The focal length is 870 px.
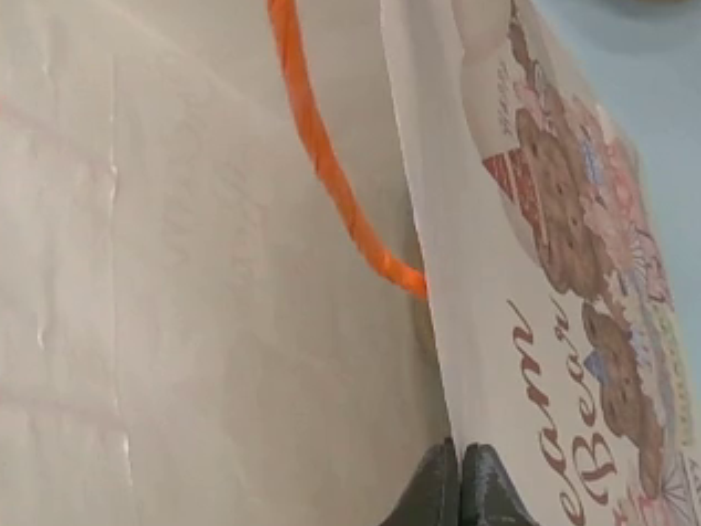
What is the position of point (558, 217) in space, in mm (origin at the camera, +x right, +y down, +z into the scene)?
(61, -13, 250)

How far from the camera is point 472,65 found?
221 millimetres

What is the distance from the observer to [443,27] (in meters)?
0.207

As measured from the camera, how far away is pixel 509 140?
0.231 metres

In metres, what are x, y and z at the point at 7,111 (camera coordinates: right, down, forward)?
(-0.094, -0.041, 0.259)

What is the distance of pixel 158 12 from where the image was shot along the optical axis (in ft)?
0.928

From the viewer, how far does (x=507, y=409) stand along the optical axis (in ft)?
0.589

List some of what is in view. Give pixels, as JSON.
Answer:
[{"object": "paper bag", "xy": [175, 281]}]

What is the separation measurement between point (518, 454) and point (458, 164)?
6.5cm

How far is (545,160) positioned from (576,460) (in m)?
0.092

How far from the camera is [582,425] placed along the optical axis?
21.7 centimetres

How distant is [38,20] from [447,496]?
210 mm

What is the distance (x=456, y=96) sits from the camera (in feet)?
0.671

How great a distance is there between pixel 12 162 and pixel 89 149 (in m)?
0.024

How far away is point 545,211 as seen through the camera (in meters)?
0.242
